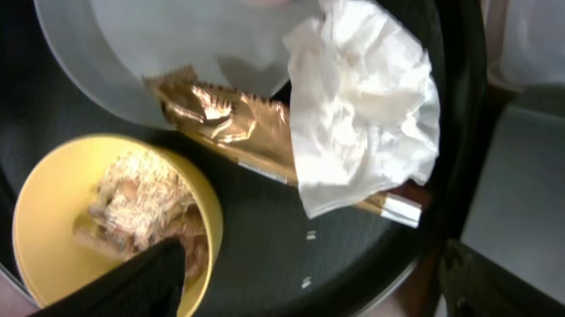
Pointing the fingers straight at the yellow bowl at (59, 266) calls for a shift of 154 mm to the left and 84 mm down.
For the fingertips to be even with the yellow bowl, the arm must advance 73 mm.
